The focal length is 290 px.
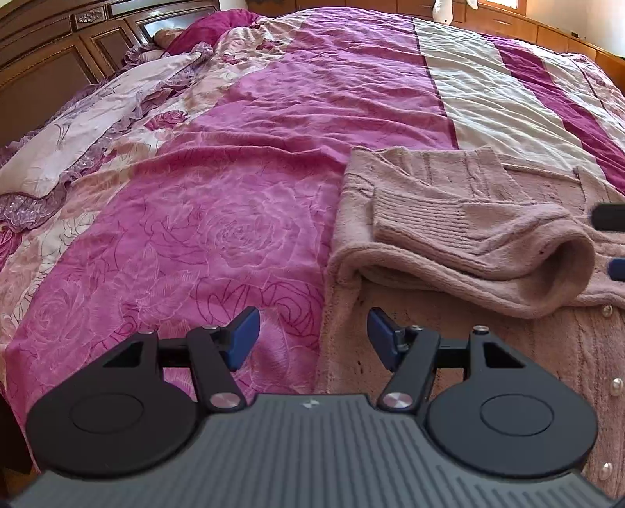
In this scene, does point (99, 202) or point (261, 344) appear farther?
point (99, 202)

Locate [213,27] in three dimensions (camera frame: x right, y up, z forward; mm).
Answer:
(-384, 842, 849)

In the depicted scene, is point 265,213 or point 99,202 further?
point 99,202

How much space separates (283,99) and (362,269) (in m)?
0.425

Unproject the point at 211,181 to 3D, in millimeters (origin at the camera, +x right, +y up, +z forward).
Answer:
(-117, 74, 321)

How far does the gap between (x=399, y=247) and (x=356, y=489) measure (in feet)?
0.505

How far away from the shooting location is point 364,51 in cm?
71.0

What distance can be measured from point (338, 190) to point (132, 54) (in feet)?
3.780

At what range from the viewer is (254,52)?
79.1 cm

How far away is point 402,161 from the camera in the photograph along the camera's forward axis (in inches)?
11.46

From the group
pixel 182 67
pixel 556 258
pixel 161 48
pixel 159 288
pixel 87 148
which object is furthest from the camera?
pixel 161 48

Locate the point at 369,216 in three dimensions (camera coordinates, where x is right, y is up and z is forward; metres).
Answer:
(0.042, 0.021, 0.213)

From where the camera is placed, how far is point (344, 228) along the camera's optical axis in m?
0.203

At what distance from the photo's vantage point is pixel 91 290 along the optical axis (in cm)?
20.9

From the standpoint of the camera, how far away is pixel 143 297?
0.204m

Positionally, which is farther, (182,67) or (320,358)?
(182,67)

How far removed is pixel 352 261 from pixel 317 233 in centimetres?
7.0

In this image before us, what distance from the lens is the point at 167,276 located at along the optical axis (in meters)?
0.220

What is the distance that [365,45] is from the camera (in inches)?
28.40

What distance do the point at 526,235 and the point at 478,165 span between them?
0.156 meters

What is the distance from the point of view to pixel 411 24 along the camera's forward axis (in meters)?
0.870

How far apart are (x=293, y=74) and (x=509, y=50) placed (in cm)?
79.9

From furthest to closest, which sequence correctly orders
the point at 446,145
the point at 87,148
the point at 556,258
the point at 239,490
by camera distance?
the point at 87,148 > the point at 446,145 > the point at 556,258 > the point at 239,490
